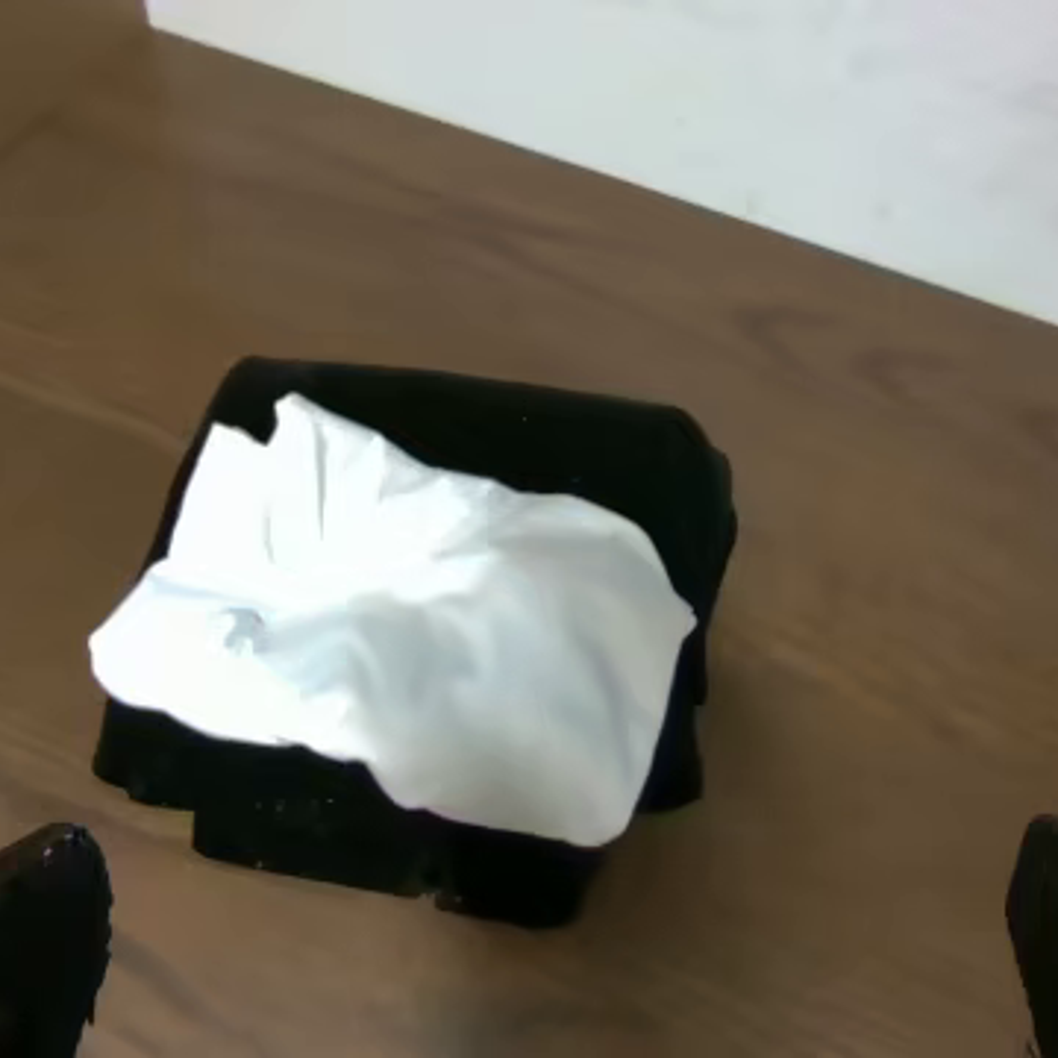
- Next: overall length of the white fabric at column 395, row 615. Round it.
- That's around 0.22 m.
